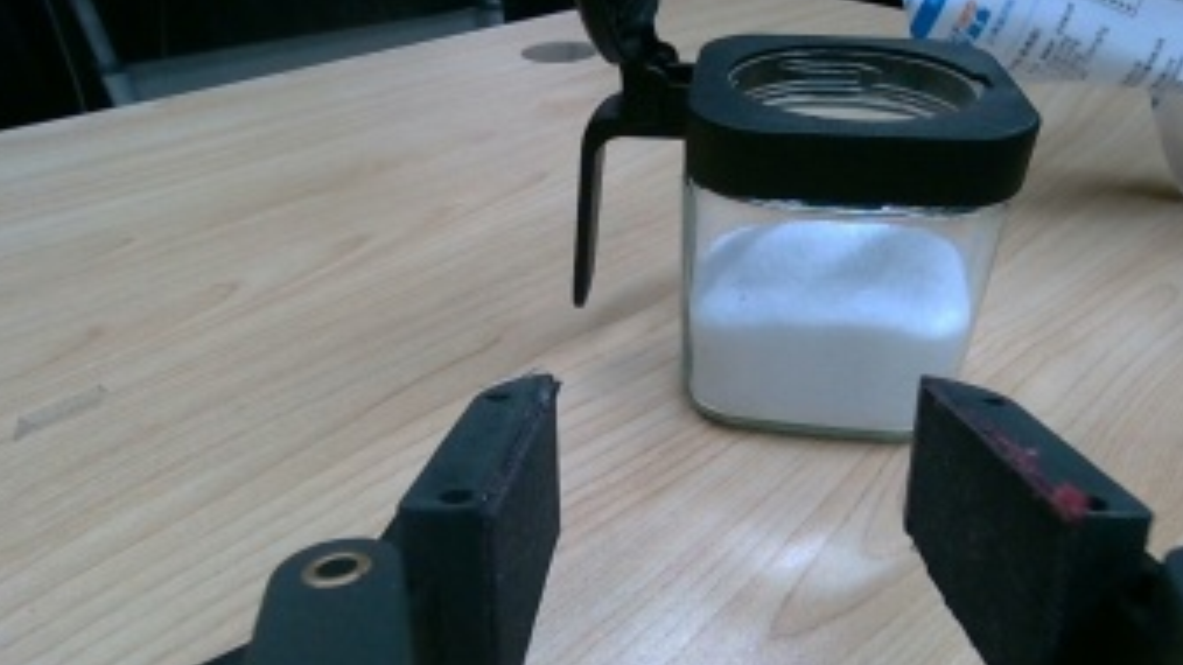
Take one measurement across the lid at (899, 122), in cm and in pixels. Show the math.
Real size ≈ 6.9 cm
Endpoints: (691, 116), (1037, 127)
Size in pixels = sqrt((1037 - 691)^2 + (127 - 116)^2) = 346 px
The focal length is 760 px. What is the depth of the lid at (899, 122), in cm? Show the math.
Depth = focal length * real size / size in pixels = 760 * 6.9 / 346 = 15.2 cm
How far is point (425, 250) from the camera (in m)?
0.282
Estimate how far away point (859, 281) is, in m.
0.170
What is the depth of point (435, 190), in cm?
32.4
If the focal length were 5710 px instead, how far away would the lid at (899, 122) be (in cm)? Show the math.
Depth = focal length * real size / size in pixels = 5710 * 6.9 / 346 = 113.9 cm
